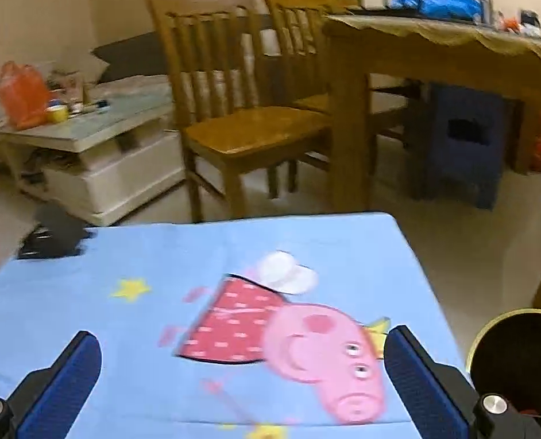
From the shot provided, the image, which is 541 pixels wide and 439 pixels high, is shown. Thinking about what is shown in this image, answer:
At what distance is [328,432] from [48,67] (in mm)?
3895

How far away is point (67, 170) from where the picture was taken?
141.6 centimetres

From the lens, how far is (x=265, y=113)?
4.012 ft

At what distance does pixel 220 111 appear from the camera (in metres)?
1.268

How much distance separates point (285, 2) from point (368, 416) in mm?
1468

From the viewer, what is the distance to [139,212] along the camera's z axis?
5.087 ft

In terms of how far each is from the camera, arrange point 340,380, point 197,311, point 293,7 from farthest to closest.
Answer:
point 293,7
point 197,311
point 340,380

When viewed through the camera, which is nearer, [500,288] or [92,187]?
[500,288]

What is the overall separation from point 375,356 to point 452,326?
28.92 inches

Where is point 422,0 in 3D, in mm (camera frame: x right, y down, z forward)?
(432, -604, 775)

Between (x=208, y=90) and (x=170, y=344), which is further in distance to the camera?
(x=208, y=90)

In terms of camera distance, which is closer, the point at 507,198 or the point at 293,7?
the point at 293,7

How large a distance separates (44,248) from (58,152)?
4.620 feet

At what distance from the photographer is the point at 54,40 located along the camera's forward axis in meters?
2.829

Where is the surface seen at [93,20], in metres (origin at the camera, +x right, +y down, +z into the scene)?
(-1.899, -2.243, 3.112)

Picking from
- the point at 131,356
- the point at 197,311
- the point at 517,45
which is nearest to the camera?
the point at 131,356

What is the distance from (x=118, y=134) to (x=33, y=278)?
1.158m

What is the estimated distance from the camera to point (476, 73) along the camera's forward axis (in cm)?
66.6

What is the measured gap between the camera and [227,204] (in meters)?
0.981

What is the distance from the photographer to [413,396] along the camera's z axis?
0.086 meters

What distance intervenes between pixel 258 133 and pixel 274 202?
1.804ft

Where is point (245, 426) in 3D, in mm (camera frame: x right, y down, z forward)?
(-18, 169, 252)

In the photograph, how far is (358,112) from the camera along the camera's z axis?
880 millimetres
